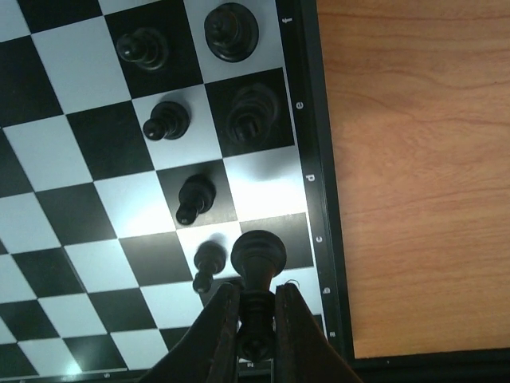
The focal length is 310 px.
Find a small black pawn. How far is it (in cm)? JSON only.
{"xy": [197, 193], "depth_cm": 13.5}
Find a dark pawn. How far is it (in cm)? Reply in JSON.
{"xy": [169, 121], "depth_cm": 11.9}
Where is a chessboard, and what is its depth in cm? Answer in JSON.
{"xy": [98, 249], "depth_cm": 16.1}
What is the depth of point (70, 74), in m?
0.13
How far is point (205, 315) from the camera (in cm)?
7.1
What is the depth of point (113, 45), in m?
0.12
